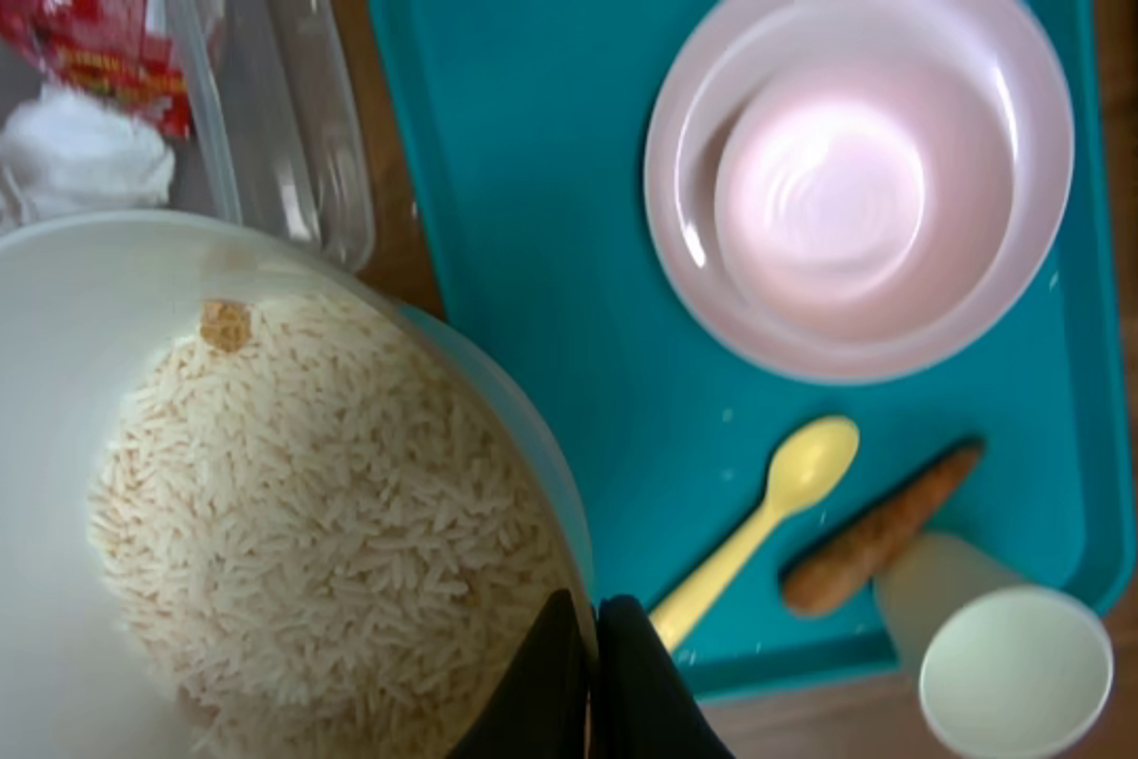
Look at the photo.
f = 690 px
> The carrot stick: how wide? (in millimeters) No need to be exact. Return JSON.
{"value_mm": 25}
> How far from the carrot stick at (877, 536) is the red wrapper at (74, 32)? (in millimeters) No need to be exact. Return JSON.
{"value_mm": 439}
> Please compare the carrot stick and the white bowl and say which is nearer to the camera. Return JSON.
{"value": "white bowl"}
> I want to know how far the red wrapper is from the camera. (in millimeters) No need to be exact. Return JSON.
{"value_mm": 305}
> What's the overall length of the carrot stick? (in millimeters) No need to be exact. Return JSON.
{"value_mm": 117}
